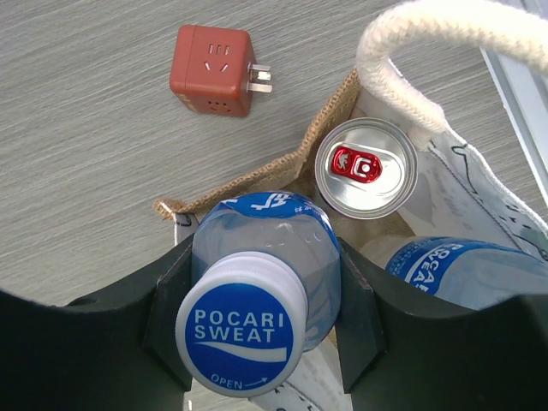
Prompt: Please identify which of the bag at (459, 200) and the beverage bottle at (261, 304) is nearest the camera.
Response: the beverage bottle

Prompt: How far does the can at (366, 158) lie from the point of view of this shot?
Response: 6.5 in

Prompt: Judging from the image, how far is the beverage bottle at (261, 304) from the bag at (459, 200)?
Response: 5.9 in

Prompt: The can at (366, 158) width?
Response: 2.0 in

